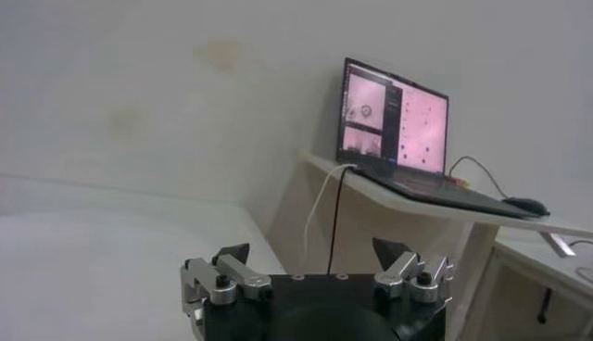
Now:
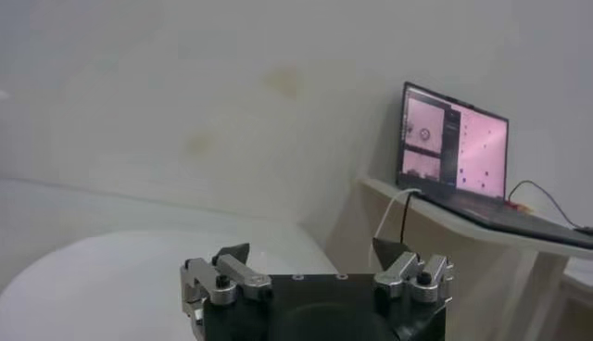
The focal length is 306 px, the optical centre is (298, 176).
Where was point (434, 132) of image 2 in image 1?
[375, 108]
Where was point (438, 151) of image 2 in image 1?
[380, 128]
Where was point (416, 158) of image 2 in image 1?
[357, 135]
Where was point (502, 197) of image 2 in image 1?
[442, 173]
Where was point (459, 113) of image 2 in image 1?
[400, 90]
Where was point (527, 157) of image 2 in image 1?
[467, 134]
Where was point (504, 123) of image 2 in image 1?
[444, 101]
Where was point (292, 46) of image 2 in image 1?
[224, 17]
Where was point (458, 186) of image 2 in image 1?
[399, 162]
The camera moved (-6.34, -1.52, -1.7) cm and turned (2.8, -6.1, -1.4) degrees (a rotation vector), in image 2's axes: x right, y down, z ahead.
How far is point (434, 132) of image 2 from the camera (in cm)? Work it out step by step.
Match in image 1: (375, 108)
Lens distortion: small
Corrected for the turn = (375, 108) rotated by (-2.8, 6.1, 1.4) degrees = (411, 124)
Shift in x = 411 - 434 = -23 px
Pixels from centre = 411 - 298 = 113 px
Depth = (focal length * move right - pixels from centre * move ahead) / shift = (306 * (-6.34) - 113 * (-1.7)) / (-23) = (-1940.04 - (-192.1)) / (-23) = -1747.94 / (-23) = 76.0 cm
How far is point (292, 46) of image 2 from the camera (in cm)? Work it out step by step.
Match in image 1: (224, 17)
Lens distortion: small
Corrected for the turn = (224, 17) rotated by (-2.8, 6.1, 1.4) degrees = (263, 37)
Shift in x = 263 - 292 = -29 px
Pixels from centre = 263 - 298 = -35 px
Depth = (focal length * move right - pixels from centre * move ahead) / shift = (306 * (-6.34) - (-35) * (-1.7)) / (-29) = (-1940.04 - 59.5) / (-29) = -1999.54 / (-29) = 68.9 cm
